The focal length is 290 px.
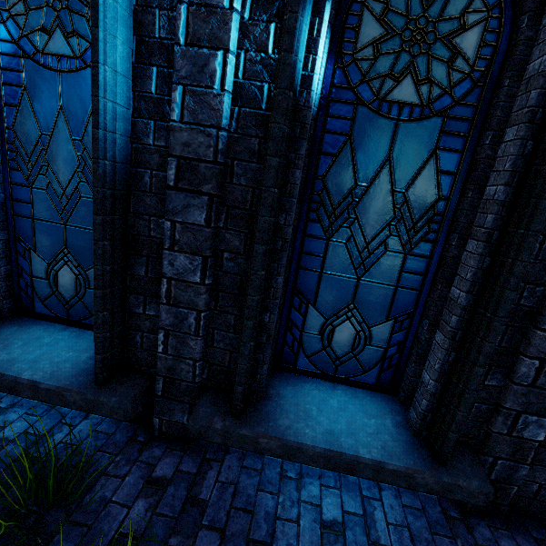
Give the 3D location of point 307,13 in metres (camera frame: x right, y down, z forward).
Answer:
(0.21, -1.60, 1.81)

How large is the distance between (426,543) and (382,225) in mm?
2644

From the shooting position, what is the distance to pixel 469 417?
2.49m

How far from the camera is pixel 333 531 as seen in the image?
229 centimetres

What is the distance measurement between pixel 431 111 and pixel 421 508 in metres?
3.44

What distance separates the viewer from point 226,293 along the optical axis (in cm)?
252

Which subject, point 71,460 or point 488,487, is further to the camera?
point 71,460

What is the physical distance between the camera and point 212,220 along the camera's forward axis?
7.59 feet

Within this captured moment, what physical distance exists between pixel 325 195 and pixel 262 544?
2.81 meters

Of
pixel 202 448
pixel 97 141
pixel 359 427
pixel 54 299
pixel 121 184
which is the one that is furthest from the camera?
pixel 54 299

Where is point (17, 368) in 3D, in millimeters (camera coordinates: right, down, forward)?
(-2320, 869, 2667)

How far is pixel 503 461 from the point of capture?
247 centimetres

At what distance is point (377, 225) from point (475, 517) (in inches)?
110

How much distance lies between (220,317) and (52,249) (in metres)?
2.03

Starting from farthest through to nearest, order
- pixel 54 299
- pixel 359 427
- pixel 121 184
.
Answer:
pixel 54 299
pixel 359 427
pixel 121 184

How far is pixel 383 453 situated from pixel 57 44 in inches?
176

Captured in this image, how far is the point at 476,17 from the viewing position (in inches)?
84.9

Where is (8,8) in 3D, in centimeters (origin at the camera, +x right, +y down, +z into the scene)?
(-229, -229, 259)

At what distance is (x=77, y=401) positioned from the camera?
8.33ft

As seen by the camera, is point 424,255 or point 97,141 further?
point 424,255

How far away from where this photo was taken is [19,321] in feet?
10.8

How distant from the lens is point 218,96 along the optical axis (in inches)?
82.5

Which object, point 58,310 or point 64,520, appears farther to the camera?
point 58,310
